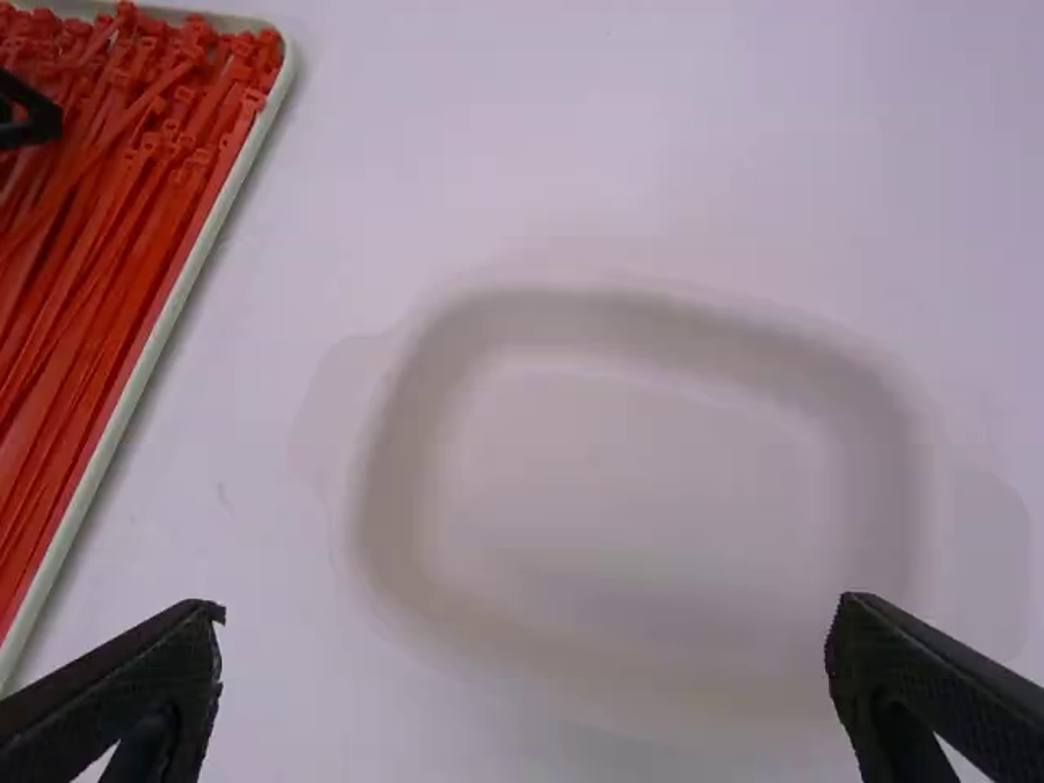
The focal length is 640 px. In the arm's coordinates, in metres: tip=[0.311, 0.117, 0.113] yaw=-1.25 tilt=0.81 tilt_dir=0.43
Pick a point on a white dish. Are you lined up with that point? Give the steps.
White dish: pixel (632, 482)
Where the gripper would land, going straight down: (580, 634)
Gap right in the image ~ 0.022 m
Gap up in the image ~ 0.056 m
Image right, in the arm's axes = (cos(yaw), sin(yaw)) = (cos(-1.25), sin(-1.25)) = (0.315, -0.949)
Image up, in the arm's axes = (-sin(yaw), cos(yaw)) = (0.949, 0.315)
Move = gap right * image right + gap up * image up = 0.022 * (0.315, -0.949) + 0.056 * (0.949, 0.315) = (0.060, -0.003) m
Goal = tip + move = (0.311, 0.117) + (0.060, -0.003) = (0.371, 0.114) m
Distance to move = sqrt(0.060**2 + (-0.003)**2) = 0.060 m
Lined up (within 0.02 m)? 0.060 >= 0.02, so no
